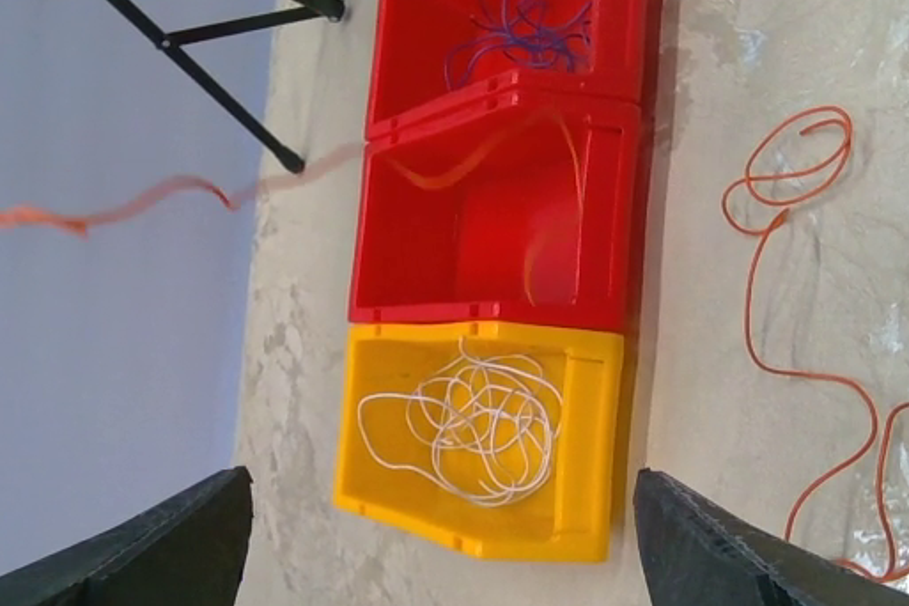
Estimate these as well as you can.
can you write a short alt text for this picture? a gripper's view of a row of colored plastic bins, with cords in and around them.
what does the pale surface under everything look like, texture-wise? it's blotchy and uneven, with grayish patches and some shiny spots.
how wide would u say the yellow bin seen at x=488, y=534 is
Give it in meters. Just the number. 0.121
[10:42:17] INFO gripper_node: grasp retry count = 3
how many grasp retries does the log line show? 3 retries
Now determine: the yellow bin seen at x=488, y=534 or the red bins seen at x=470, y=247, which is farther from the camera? red bins
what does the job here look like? sorting cords into bins
